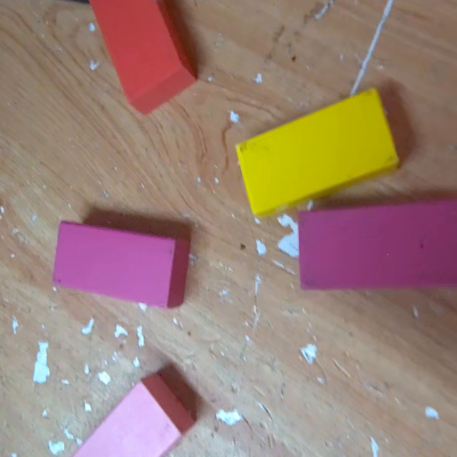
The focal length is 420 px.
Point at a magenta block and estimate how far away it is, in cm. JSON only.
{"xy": [380, 245], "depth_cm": 15.6}
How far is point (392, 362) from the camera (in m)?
0.17
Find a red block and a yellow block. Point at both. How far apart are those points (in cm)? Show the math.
Red block: at (151, 63), depth: about 18.7 cm
Yellow block: at (330, 149), depth: about 16.3 cm
Difference in the image plane: about 8.5 cm
Depth difference = 18.7 - 16.3 = 2.4 cm
Distance = sqrt(difference in the image plane^2 + depth difference^2) = sqrt(8.5^2 + 2.4^2) = 8.8 cm
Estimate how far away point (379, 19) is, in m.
0.17
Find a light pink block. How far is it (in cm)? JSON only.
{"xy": [147, 423], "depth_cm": 18.5}
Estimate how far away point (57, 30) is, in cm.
22.2
